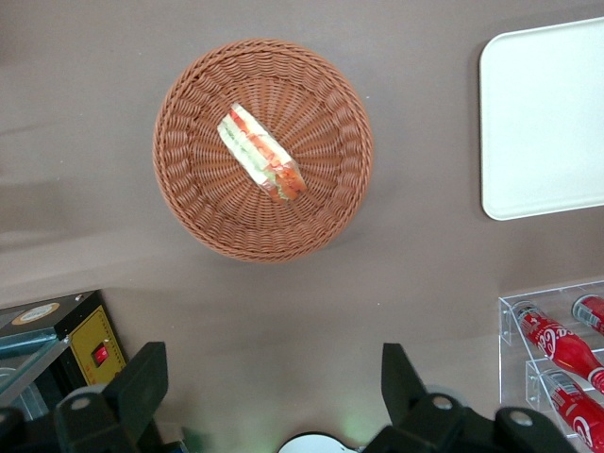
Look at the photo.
What's the depth of the spot at pixel (343, 168) in this frame? Answer in cm. Leave out the unit.
Answer:
52.4
Next, the distance between the spot at pixel (492, 47) and the spot at pixel (46, 75). Answer in cm. Leave out the unit.
Answer:
61.5
How far off is the spot at pixel (46, 75) from whoever took this picture? Answer in cm. Leave out the unit.
Answer:
50.2
How far is the spot at pixel (492, 47) from me, looking through this camera? Answer in cm. Leave out the unit.
Answer:
50.0
hey which is further back, the spot at pixel (395, 376) or the spot at pixel (510, 217)
Answer:
spot at pixel (510, 217)
